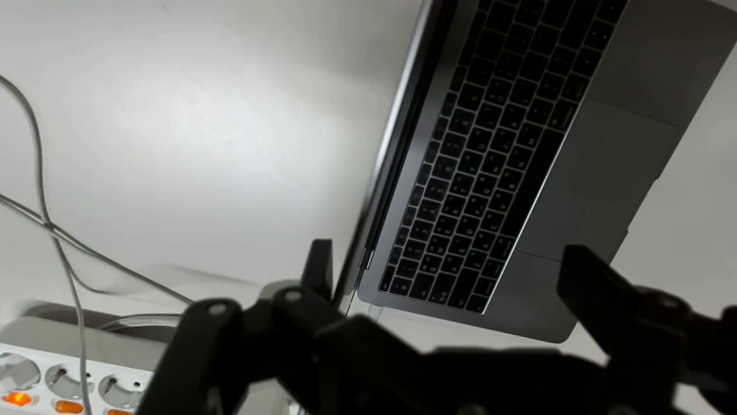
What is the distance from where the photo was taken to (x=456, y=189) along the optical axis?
35.2 centimetres

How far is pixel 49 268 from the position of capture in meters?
0.369

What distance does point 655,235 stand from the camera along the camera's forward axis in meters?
0.383

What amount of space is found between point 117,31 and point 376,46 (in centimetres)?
18.6

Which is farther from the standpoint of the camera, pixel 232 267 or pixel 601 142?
pixel 232 267

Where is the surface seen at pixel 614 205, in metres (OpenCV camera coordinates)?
(0.210, -0.004, 0.366)

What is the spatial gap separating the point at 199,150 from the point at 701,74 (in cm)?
39.6

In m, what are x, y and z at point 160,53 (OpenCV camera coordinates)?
(-0.154, -0.114, 0.309)

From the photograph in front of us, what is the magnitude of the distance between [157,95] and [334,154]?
5.53 inches

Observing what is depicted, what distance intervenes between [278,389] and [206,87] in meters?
0.258

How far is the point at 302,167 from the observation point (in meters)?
0.346

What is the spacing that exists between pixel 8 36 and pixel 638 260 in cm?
54.2

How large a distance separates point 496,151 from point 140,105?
11.01 inches

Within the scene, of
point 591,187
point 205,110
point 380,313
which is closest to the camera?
point 205,110

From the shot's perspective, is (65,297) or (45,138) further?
(65,297)

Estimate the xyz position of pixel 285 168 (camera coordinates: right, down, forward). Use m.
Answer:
(-0.070, -0.034, 0.345)

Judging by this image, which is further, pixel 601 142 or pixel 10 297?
pixel 10 297

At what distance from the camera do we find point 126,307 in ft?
1.272

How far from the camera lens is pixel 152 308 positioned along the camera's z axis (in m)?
0.390

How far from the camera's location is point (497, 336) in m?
0.421

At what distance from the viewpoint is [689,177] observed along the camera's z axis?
0.363m

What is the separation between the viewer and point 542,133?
1.108 feet

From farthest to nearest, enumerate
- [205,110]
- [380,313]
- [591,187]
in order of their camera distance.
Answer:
[380,313] > [591,187] > [205,110]
